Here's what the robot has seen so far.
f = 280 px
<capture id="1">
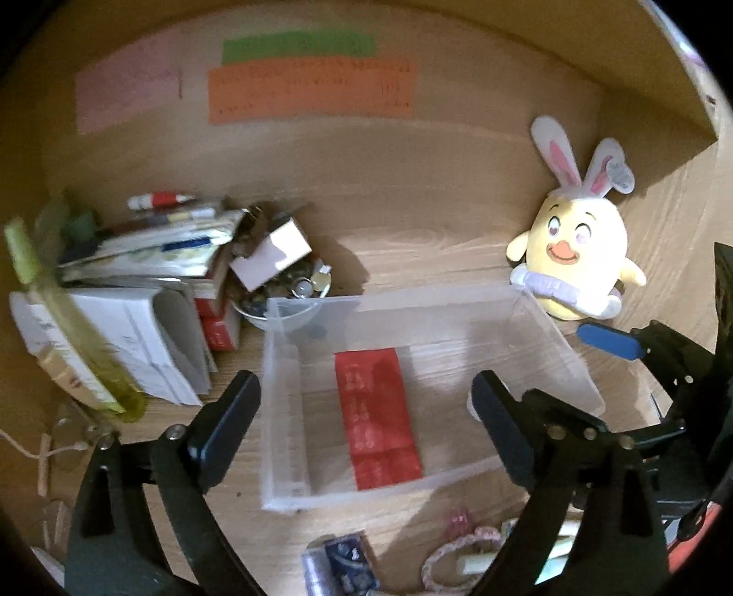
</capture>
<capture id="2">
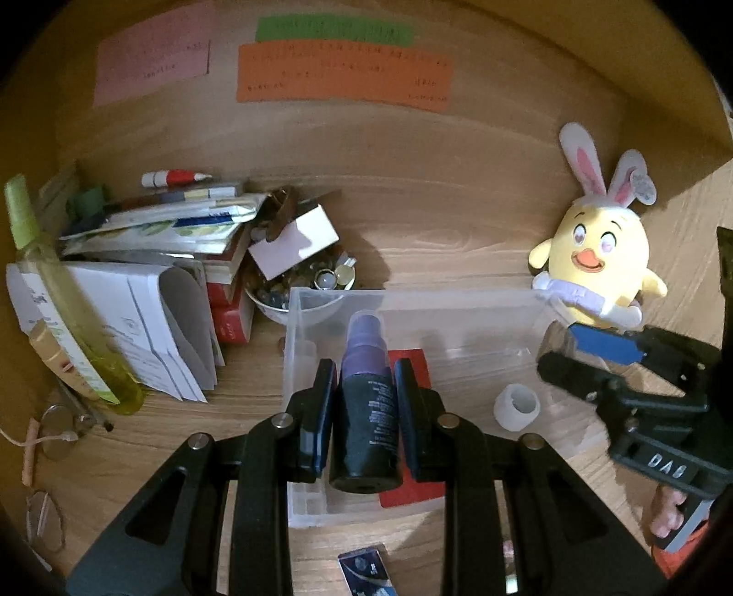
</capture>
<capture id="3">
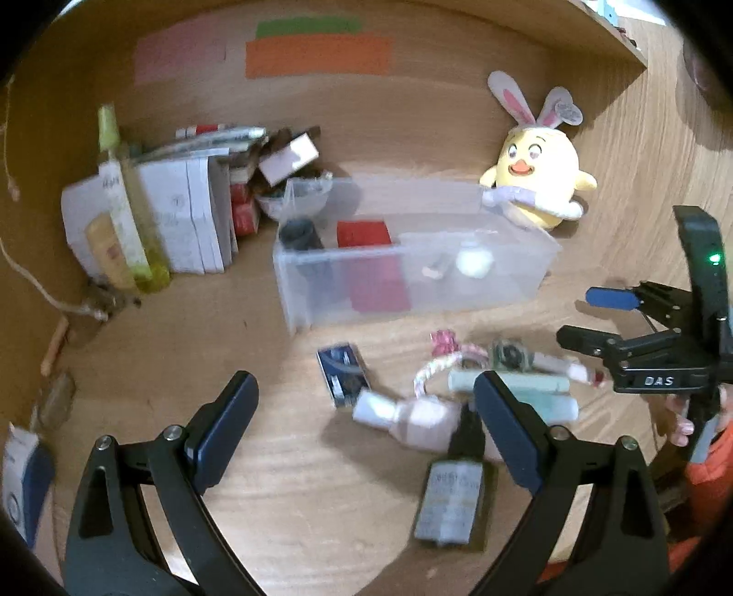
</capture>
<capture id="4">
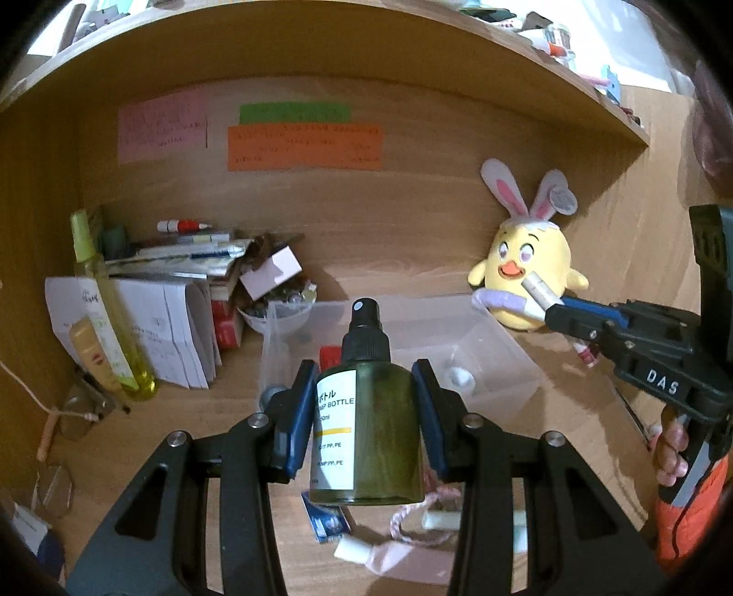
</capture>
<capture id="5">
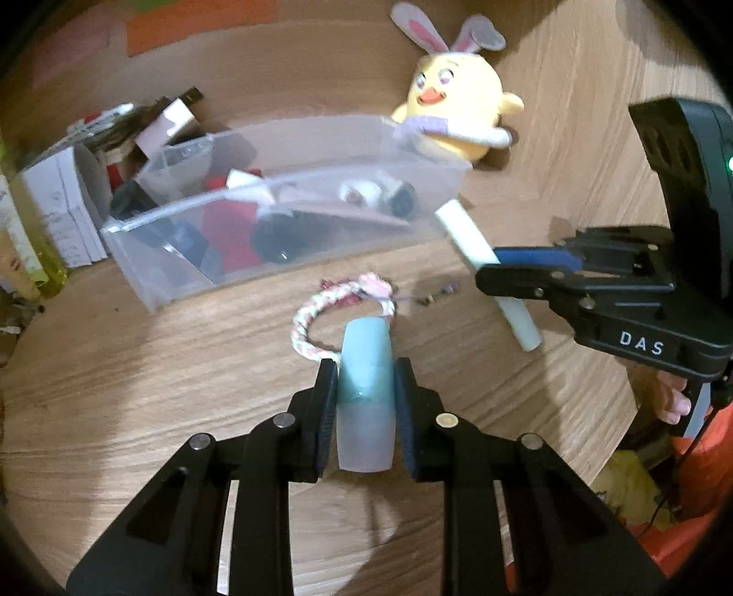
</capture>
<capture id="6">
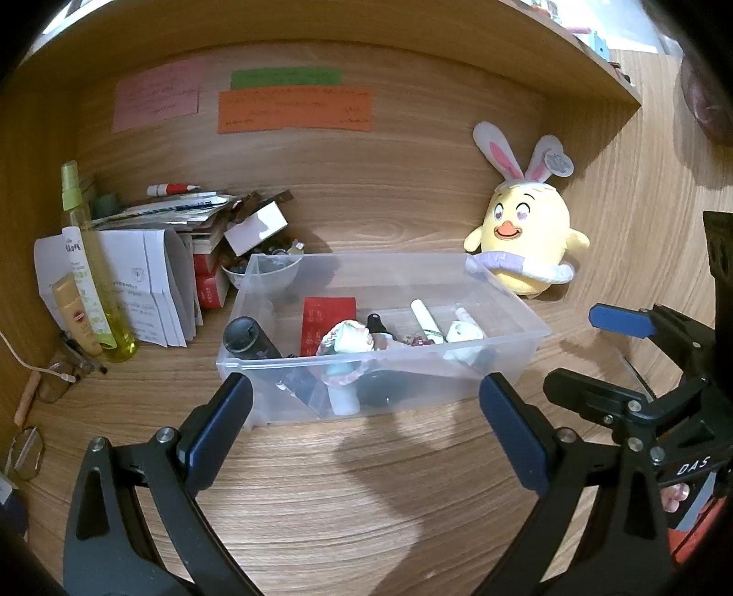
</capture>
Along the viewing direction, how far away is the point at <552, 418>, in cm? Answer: 20.6 cm.
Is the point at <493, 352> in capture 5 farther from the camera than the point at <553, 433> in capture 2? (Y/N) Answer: N.
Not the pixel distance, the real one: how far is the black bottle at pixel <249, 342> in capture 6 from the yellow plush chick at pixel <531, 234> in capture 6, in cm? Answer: 36.2 cm.
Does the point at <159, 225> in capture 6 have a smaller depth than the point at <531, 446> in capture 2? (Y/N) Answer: N.
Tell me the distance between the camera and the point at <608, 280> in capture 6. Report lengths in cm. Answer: 30.5 cm.
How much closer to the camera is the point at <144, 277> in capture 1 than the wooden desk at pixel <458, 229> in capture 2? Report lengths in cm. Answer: 17.7 cm.
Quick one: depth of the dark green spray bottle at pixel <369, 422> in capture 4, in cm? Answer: 8.5 cm.
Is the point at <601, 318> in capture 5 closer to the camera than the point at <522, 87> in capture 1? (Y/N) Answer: Y.
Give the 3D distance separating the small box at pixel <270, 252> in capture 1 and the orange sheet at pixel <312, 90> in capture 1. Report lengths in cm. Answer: 16.5 cm.
